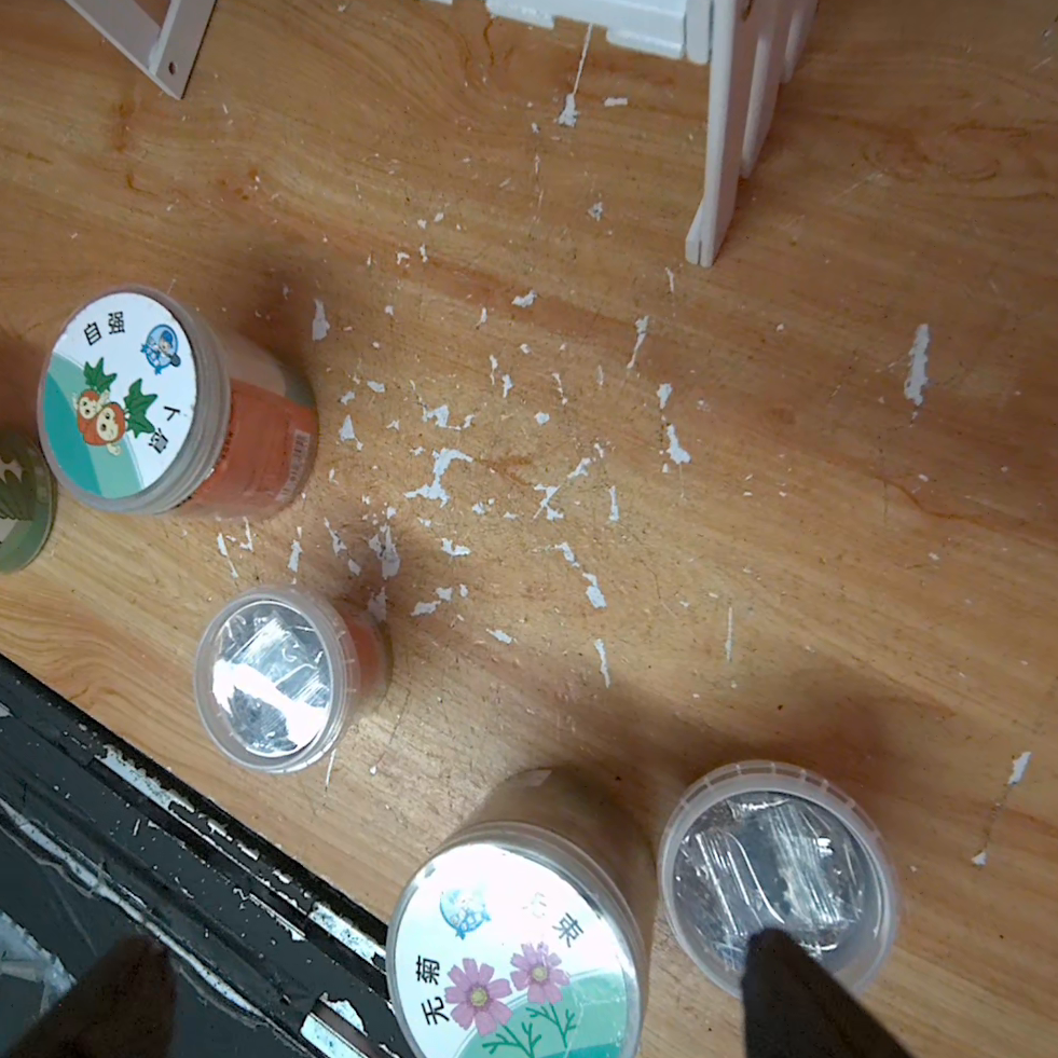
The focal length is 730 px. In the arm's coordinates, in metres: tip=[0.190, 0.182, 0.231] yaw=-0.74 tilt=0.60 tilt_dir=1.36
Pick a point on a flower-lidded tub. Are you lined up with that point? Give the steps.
Flower-lidded tub: at (519, 938)
Where the gripper would land if lowered straight down: (624, 716)
Error right in the picture ≈ -0.024 m
Error up in the picture ≈ -0.054 m
Picture right, in the arm's axes = (cos(yaw), sin(yaw)) = (cos(-0.74), sin(-0.74)) = (0.738, -0.674)
Picture up, in the arm's axes = (-sin(yaw), cos(yaw)) = (0.674, 0.738)
Move = error right × picture right + error up × picture up = -0.024 × (0.738, -0.674) + (-0.054) × (0.674, 0.738) = (-0.054, -0.024) m
Target = tip + move = (0.190, 0.182) + (-0.054, -0.024) = (0.136, 0.158) m
Length of the move = √((-0.054)² + (-0.024)²) = 0.059 m
Lined up (within 0.02 m)? 0.059 ≥ 0.02, so no
